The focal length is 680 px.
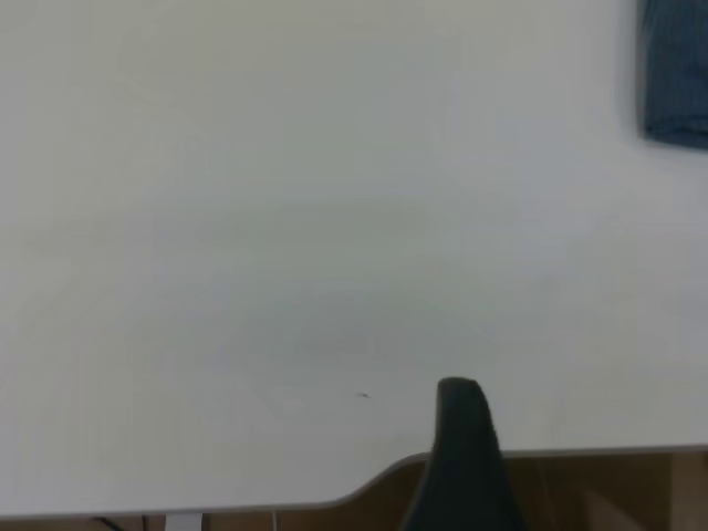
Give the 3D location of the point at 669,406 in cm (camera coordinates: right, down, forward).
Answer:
(17.8, 7.7, 39.4)

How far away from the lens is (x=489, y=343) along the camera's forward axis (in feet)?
1.357

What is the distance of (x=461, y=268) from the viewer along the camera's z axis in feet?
1.437

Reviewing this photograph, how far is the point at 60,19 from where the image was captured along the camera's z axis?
50.5 centimetres

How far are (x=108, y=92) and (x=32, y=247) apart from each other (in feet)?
0.416

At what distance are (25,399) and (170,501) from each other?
0.108 meters

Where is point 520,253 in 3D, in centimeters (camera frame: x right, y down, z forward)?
(10.4, -1.3, 44.3)

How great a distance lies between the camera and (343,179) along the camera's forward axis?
0.463 metres

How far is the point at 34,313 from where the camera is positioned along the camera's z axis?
42.4 cm

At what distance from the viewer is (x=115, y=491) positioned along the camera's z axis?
0.375m

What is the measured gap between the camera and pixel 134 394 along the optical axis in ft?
1.314

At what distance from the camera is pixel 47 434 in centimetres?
39.1

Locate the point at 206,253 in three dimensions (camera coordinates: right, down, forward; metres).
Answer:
(-0.101, -0.013, 0.443)

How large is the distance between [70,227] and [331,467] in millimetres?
232

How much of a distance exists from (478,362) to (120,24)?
358mm

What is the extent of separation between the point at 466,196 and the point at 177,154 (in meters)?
0.200

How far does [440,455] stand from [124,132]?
0.436m

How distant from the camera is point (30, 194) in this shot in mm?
456
